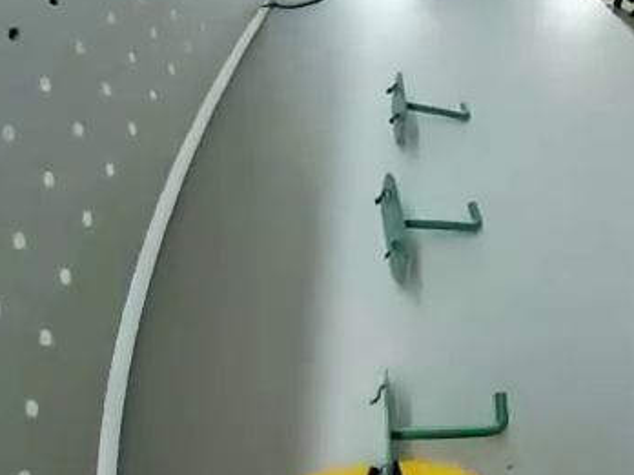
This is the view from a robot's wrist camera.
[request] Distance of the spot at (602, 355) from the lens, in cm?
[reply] The depth is 11.3 centimeters.
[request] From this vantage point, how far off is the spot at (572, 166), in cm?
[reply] I'd estimate 16.3 centimeters.
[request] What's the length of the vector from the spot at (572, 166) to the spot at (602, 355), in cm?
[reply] They're about 10.0 centimeters apart.
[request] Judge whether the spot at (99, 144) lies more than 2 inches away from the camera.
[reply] Yep.
